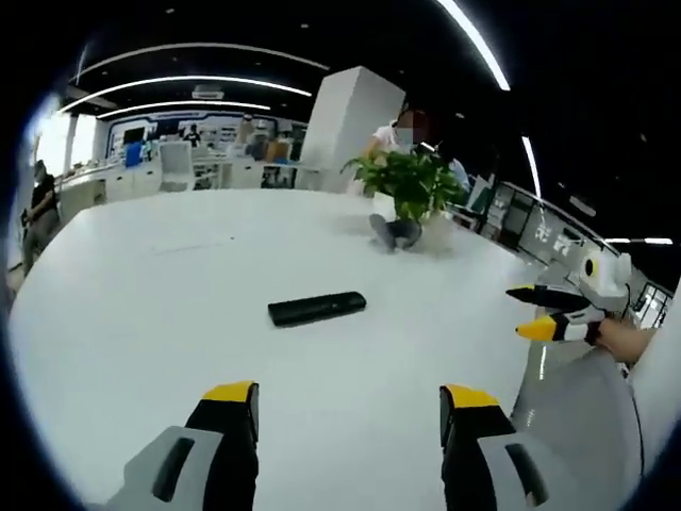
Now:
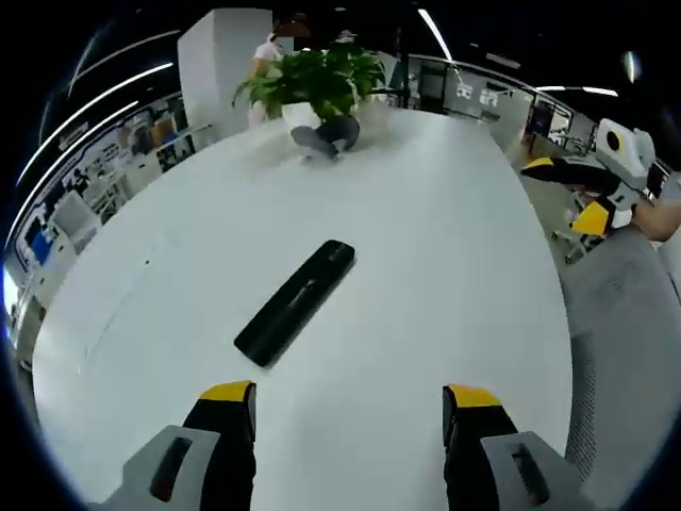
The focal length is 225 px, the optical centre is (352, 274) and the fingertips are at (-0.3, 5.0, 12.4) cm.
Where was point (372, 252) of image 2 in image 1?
[379, 313]
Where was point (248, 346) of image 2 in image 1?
[276, 311]
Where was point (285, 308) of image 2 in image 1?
[310, 307]
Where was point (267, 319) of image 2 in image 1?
[296, 307]
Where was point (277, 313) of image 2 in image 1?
[303, 306]
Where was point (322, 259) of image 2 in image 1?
[346, 298]
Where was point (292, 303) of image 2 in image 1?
[315, 307]
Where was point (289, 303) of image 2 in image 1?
[314, 307]
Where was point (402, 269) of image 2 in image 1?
[390, 329]
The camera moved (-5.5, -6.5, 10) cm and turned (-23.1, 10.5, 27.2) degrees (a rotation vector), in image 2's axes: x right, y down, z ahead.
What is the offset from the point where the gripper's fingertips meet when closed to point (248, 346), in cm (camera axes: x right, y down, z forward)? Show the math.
Same point in image 1: (276, 311)
Lens distortion: noticeable, but triangulation still works here
Corrected for the turn = (276, 311) rotated by (23.1, -10.5, -27.2) degrees = (235, 265)
Parallax in y = 265 - 346 = -81 px
Pixels from centre = 265 - 274 = -9 px
Depth = (focal length * move down - pixels from centre * move ahead) / parallax = (225 * (-6.5) - (-9) * 10) / (-81) = (-1462.5 - (-90)) / (-81) = -1372.5 / (-81) = 16.9 cm
Right of the camera: about -8.8 cm
Down from the camera: about 6.1 cm
From the fingertips = (right, down, depth) - fingertips = (-8.8, 6.1, 16.9) - (-0.3, 5.0, 12.4) = (-8.5, 1.1, 4.5) cm
Between the fingers? no
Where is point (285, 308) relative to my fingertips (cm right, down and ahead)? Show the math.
Same point in image 1: (310, 307)
Lens distortion: small
Corrected for the turn = (310, 307) rotated by (23.1, -10.5, -27.2) degrees = (265, 244)
Parallax in y = 244 - 308 = -64 px
Pixels from centre = 244 - 274 = -30 px
Depth = (focal length * move down - pixels from centre * move ahead) / parallax = (225 * (-6.5) - (-30) * 10) / (-64) = (-1462.5 - (-300)) / (-64) = -1162.5 / (-64) = 18.2 cm
Right of the camera: about -5.6 cm
Down from the camera: about 2.8 cm
From the fingertips = (right, down, depth) - fingertips = (-5.6, 2.8, 18.2) - (-0.3, 5.0, 12.4) = (-5.3, -2.2, 5.8) cm
Between the fingers? no
